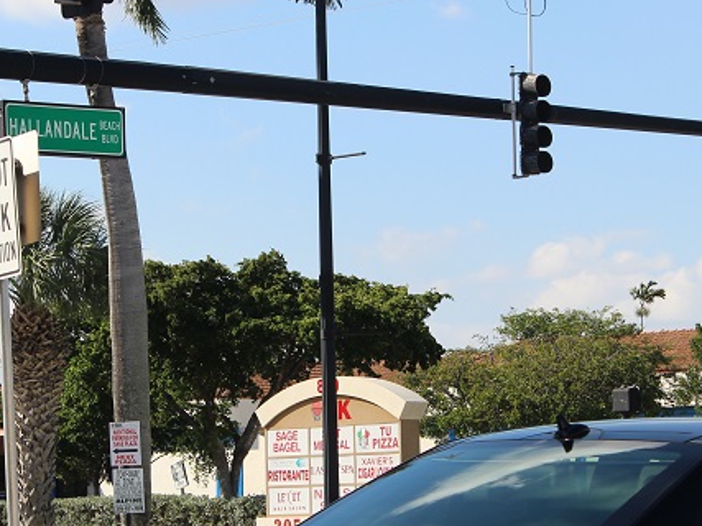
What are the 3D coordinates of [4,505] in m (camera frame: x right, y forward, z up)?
(-7.27, 35.90, -5.08)

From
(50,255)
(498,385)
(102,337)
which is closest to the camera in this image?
(50,255)

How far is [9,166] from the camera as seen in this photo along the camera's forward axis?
36.2 feet

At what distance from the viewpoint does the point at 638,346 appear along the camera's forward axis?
70135 mm

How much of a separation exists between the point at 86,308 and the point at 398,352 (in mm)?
17612

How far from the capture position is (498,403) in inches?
2548

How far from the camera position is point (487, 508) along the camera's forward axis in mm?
5819

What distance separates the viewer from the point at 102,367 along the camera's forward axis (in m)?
55.7

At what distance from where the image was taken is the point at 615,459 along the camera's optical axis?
5.88 meters

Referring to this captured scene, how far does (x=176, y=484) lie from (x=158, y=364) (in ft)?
80.5

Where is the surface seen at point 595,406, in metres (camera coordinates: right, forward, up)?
(9.13, 64.85, -5.37)

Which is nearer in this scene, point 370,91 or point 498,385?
point 370,91

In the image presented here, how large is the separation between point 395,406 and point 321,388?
1.57 metres

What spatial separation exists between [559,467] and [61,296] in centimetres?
2990

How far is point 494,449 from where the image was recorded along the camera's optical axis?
6354mm

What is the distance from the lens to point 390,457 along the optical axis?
2301 cm

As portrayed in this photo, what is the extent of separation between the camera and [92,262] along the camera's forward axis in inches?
1385

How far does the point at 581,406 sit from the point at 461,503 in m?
59.5

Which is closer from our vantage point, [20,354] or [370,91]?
[370,91]

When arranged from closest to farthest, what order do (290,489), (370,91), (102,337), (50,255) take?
(370,91)
(290,489)
(50,255)
(102,337)

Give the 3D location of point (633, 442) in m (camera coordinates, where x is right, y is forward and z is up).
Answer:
(0.98, 6.01, -0.62)

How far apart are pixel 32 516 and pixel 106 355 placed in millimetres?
21021

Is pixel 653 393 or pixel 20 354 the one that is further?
pixel 653 393
